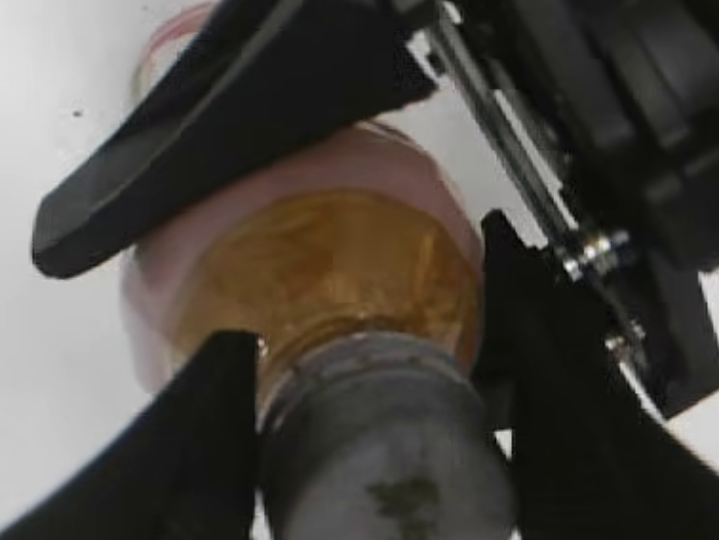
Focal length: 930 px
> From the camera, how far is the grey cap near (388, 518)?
Along the camera's viewing axis, the grey cap near (388, 518) is 4.1 inches out.
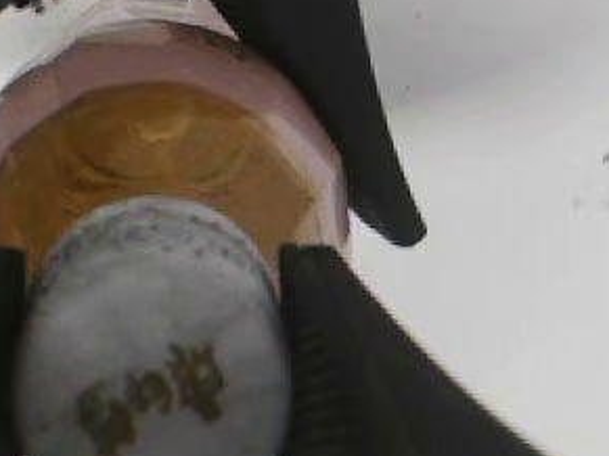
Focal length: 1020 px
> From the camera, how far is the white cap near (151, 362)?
Along the camera's viewing axis, the white cap near (151, 362) is 3.9 inches out.
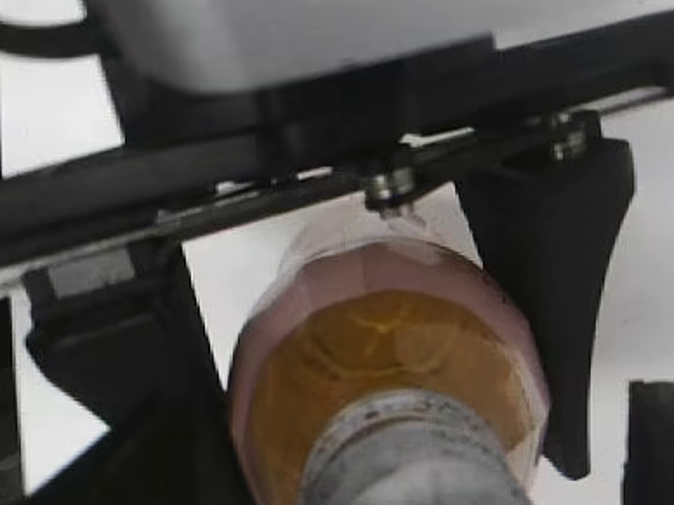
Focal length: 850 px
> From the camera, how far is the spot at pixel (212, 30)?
Along the camera's viewing axis, the spot at pixel (212, 30) is 2.8 inches out.
